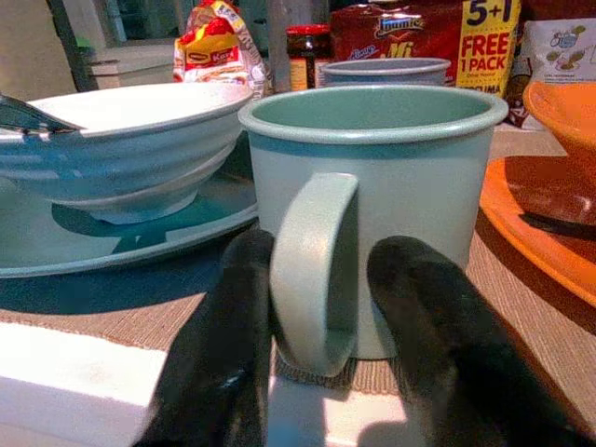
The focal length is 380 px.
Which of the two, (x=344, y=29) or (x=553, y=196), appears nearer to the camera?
(x=553, y=196)

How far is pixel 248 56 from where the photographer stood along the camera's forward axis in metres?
0.43

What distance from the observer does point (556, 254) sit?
5.91 inches

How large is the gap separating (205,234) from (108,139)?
0.182ft

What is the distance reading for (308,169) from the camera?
9.7 centimetres

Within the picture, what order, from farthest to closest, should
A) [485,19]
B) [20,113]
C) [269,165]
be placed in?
[485,19], [20,113], [269,165]

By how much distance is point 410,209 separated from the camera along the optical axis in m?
0.10

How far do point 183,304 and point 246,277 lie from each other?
0.276 ft

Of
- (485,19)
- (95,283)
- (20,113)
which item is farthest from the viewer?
(485,19)

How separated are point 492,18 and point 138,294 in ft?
1.19

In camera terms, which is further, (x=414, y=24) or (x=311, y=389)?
(x=414, y=24)

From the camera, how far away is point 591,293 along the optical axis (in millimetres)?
123

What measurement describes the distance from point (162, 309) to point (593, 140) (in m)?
0.17

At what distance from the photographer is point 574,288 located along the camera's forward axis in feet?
0.41

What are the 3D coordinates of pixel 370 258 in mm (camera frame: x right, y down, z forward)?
(19, 10, 101)

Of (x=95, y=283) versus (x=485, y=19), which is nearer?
(x=95, y=283)

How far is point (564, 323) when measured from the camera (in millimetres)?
131

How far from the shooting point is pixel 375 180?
9.5 cm

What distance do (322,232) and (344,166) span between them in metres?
0.02

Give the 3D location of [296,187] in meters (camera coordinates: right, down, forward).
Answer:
(0.000, -0.009, 0.101)

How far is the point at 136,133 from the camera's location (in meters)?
0.15

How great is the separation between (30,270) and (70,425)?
0.06 metres

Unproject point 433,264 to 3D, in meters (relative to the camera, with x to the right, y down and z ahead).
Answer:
(0.032, 0.011, 0.088)
